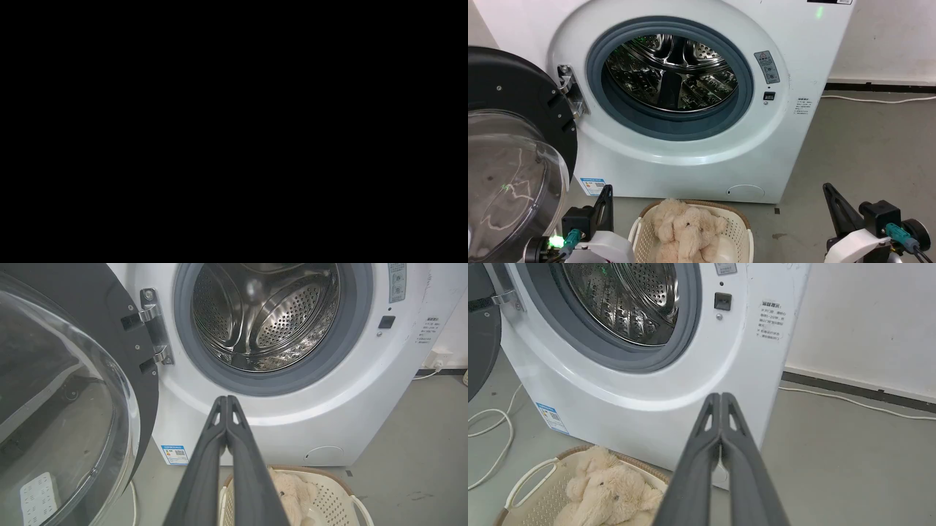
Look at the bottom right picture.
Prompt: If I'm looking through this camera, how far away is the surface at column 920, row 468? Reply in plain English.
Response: Looking through the camera, the surface at column 920, row 468 is about 64.6 cm away.

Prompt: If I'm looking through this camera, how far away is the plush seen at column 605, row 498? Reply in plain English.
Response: Looking through the camera, the plush seen at column 605, row 498 is about 43.8 cm away.

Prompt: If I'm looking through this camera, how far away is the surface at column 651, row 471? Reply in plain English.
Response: Looking through the camera, the surface at column 651, row 471 is about 49.1 cm away.

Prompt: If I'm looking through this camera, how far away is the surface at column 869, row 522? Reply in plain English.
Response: Looking through the camera, the surface at column 869, row 522 is about 54.9 cm away.

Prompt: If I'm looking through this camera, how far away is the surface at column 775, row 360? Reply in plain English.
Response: Looking through the camera, the surface at column 775, row 360 is about 31.4 cm away.

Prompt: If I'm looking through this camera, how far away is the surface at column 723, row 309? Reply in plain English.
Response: Looking through the camera, the surface at column 723, row 309 is about 31.7 cm away.

